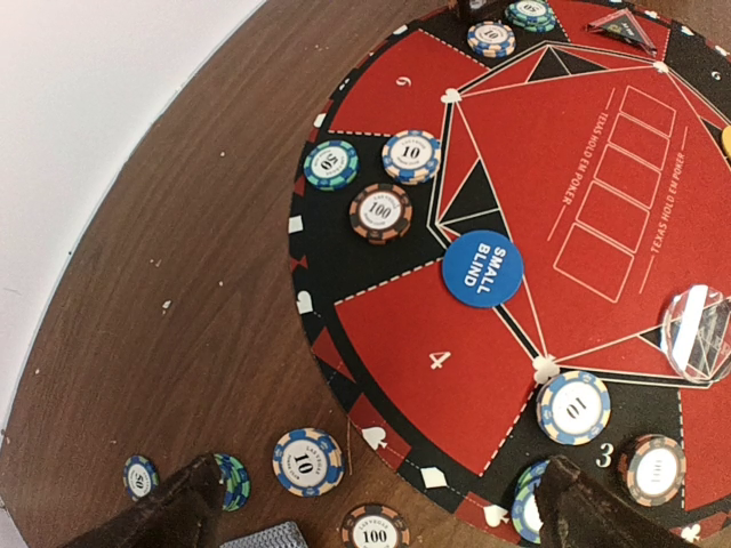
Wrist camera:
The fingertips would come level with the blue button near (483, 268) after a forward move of 14 centimeters.
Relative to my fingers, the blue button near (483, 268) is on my right.
